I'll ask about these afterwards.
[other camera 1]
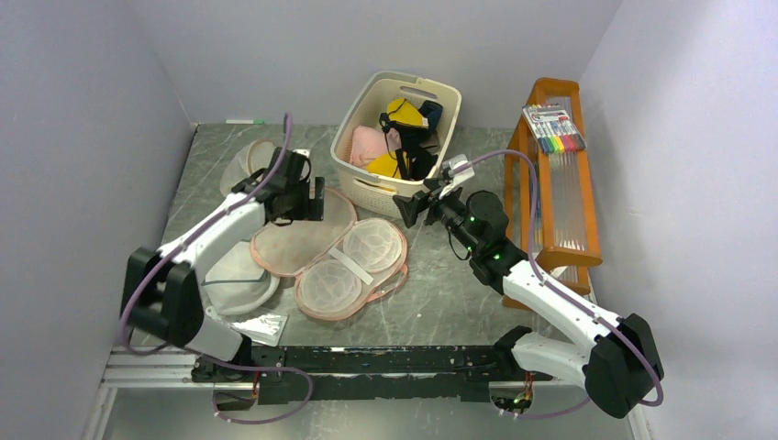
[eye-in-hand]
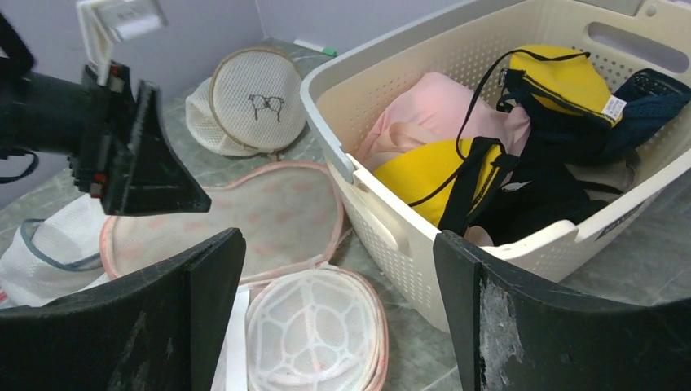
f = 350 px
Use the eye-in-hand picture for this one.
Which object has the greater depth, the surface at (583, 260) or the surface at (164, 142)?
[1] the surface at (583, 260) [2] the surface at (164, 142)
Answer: 1
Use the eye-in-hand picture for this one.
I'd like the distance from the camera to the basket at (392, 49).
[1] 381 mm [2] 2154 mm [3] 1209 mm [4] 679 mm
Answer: 1
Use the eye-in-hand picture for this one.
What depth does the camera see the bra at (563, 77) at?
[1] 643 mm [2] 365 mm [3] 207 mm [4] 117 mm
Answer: 2
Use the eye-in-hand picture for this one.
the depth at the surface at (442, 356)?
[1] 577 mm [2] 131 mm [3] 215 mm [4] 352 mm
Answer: 4
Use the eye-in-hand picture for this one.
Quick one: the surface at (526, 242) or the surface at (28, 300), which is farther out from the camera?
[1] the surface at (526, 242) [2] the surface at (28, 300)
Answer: 2
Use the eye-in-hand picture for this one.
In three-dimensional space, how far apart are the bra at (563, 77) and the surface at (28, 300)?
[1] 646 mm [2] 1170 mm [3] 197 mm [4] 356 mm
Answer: 1
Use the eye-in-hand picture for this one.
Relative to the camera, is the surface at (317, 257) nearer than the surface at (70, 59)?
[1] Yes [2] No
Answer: 1
